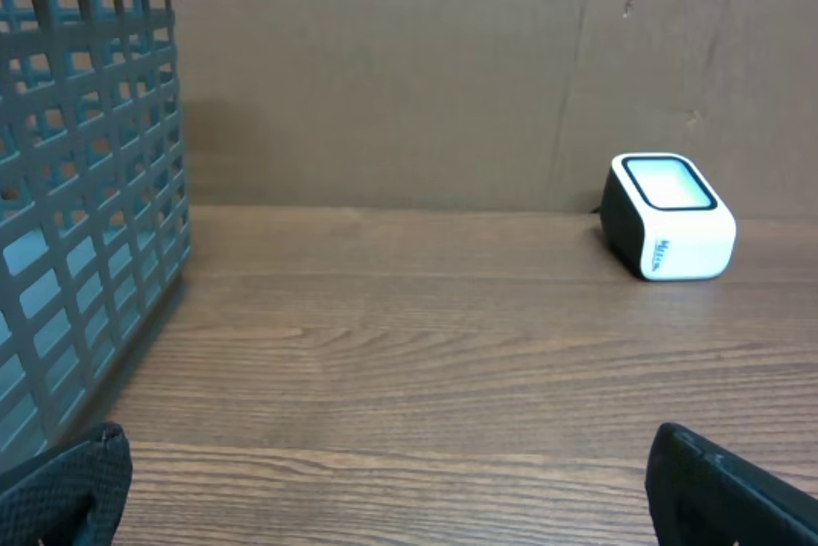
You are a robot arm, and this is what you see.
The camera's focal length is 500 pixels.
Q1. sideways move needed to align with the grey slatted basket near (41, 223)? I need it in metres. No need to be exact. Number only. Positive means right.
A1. -0.16

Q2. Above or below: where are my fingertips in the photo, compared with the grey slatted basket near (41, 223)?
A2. below

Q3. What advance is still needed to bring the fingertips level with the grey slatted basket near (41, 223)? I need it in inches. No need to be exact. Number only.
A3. 6

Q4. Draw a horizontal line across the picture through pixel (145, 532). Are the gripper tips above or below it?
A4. above

